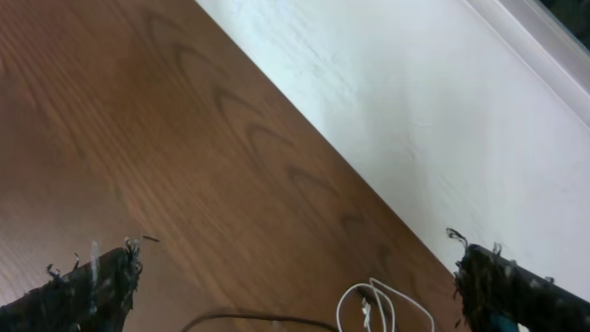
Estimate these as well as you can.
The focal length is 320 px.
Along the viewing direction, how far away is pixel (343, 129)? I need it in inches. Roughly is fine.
24 inches.
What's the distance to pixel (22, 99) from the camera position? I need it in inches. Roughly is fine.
19 inches.
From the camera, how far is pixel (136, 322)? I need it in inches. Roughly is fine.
17 inches.
